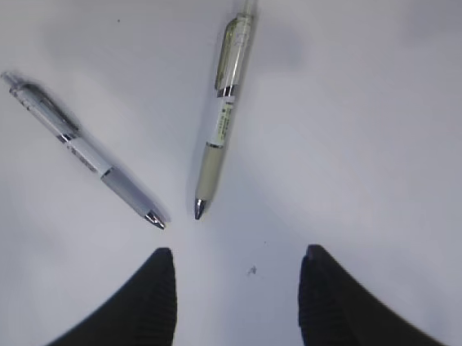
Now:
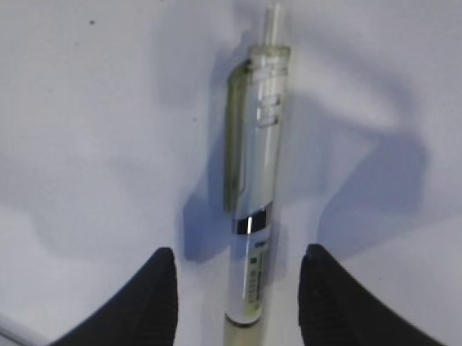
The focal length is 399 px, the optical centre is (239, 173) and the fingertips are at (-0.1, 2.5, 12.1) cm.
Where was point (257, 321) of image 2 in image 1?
[222, 146]
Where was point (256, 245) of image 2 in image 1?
[226, 103]
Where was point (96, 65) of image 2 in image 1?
out of view
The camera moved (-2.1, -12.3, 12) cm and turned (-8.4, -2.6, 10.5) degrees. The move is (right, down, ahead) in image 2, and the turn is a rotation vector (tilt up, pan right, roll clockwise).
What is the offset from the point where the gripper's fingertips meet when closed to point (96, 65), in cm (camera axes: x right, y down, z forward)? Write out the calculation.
Same point in image 1: out of view, so can't triangulate
Depth by eye ≈ 11.0 cm
Right of the camera = (x - centre x) · depth / focal length = (96 - 239) · 11.0 / 399 = -3.9 cm
Down from the camera = (y - centre y) · depth / focal length = (65 - 173) · 11.0 / 399 = -3.0 cm
From the fingertips = (right, down, depth) - fingertips = (-3.9, -3.0, 11.0) - (-0.1, 2.5, 12.1) = (-3.8, -5.5, -1.1) cm
Between the fingers? no
